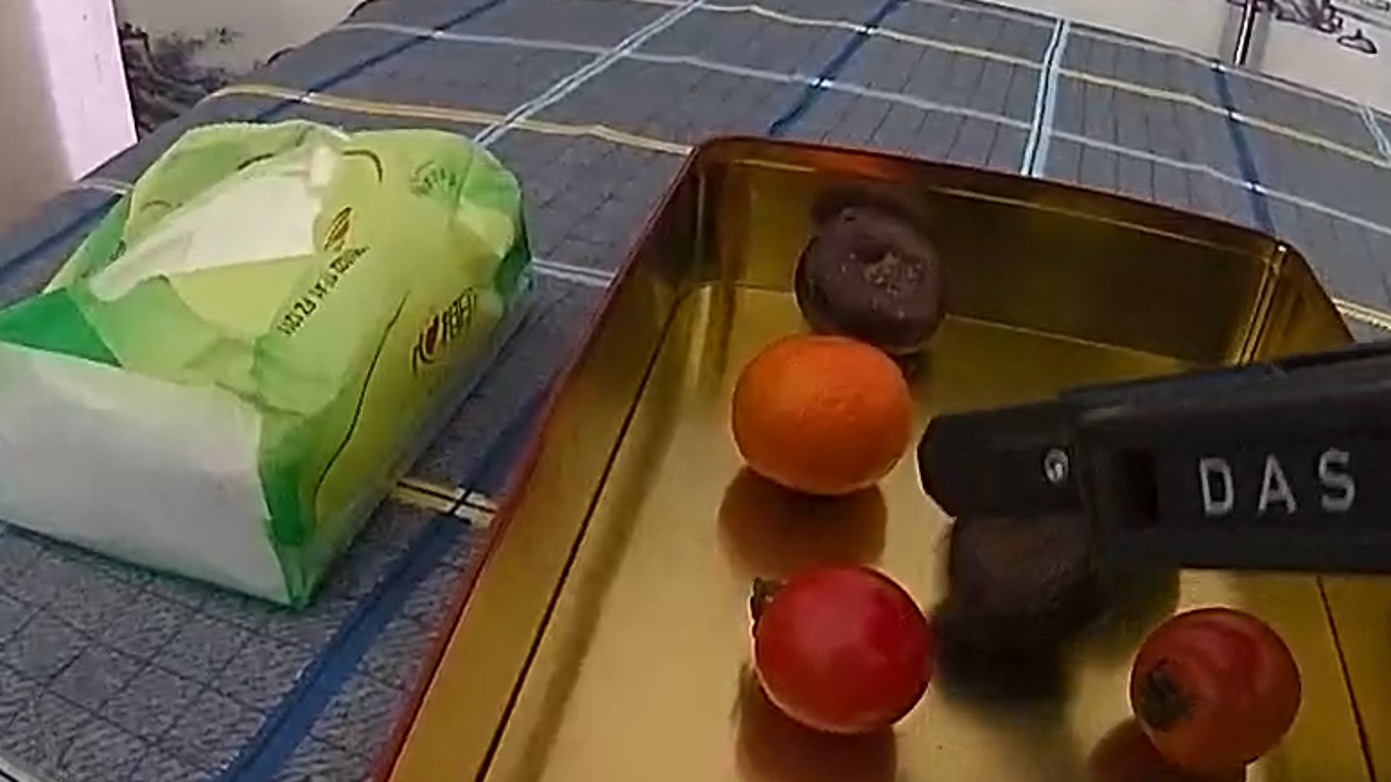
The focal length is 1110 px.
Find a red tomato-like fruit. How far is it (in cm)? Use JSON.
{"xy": [840, 641], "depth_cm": 18.2}
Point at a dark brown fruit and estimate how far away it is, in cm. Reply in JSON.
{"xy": [871, 277], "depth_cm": 28.2}
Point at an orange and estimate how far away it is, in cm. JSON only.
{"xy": [821, 415], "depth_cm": 22.7}
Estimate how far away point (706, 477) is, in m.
0.253
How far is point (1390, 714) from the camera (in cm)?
17.9
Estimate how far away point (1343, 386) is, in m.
0.089
